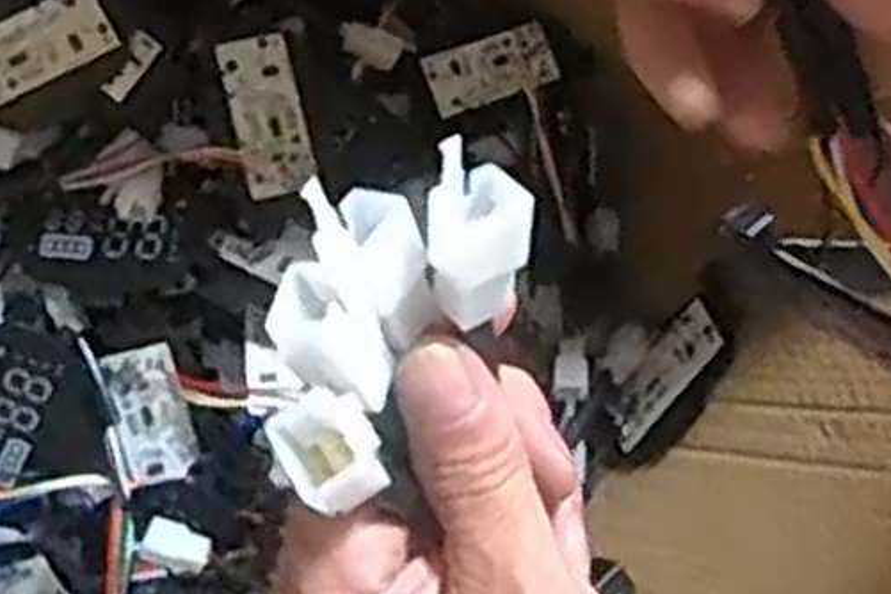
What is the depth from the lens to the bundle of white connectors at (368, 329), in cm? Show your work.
Opposite edges: (456, 136), (323, 516)
Real span parallel to the image plane ≈ 8.1 cm
Span in pixels = √((456 − 323)² + (516 − 136)²) = 403 px
Focal length ≈ 1300 px
Depth = focal length × real span / span in pixels = 1300 × 8.1 / 403 = 26.1 cm
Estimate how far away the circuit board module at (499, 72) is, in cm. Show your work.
Opposite edges: (427, 92), (554, 52)
Real span parallel to the image plane ≈ 7.5 cm
Span in pixels = √((554 − 427)² + (92 − 52)²) = 133 px
Depth = focal length × real span / span in pixels = 1300 × 7.5 / 133 = 73.3 cm
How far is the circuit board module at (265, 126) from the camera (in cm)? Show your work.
Opposite edges: (248, 36), (286, 197)
Real span parallel to the image plane ≈ 8.5 cm
Span in pixels = √((286 − 248)² + (197 − 36)²) = 165 px
Depth = focal length × real span / span in pixels = 1300 × 8.5 / 165 = 67.0 cm
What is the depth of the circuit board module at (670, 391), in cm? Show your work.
Opposite edges: (722, 311), (611, 462)
Real span parallel to the image plane ≈ 9.8 cm
Span in pixels = √((722 − 611)² + (462 − 311)²) = 187 px
Depth = focal length × real span / span in pixels = 1300 × 9.8 / 187 = 68.1 cm
